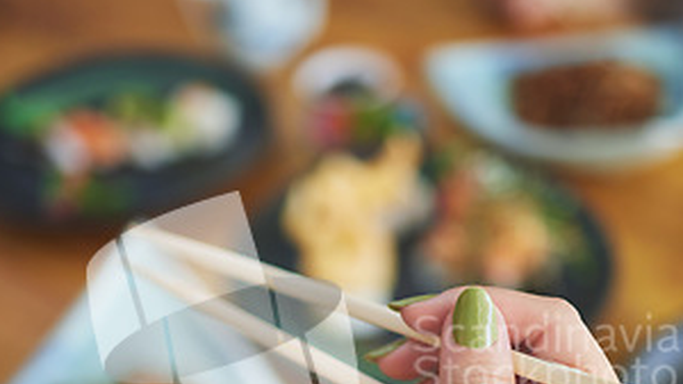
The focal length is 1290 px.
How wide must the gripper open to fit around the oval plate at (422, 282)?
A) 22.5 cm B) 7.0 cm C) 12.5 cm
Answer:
A
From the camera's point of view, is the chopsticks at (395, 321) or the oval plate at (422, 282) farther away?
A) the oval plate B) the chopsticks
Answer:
A
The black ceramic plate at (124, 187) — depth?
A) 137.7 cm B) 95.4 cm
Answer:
B
